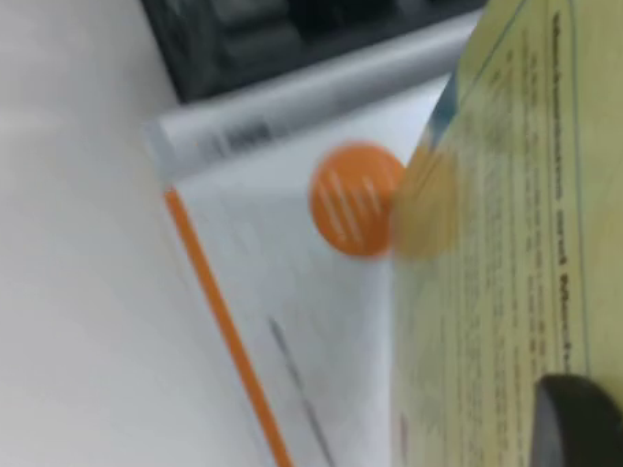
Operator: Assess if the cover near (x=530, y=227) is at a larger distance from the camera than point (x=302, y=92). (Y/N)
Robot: N
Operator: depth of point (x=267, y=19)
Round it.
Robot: about 45 centimeters
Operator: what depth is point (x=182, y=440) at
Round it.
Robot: about 42 centimeters
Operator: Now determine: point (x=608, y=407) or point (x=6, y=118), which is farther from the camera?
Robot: point (x=6, y=118)
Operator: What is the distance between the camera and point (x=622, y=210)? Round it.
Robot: about 10 centimeters
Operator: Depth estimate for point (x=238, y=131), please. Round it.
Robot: about 41 centimeters
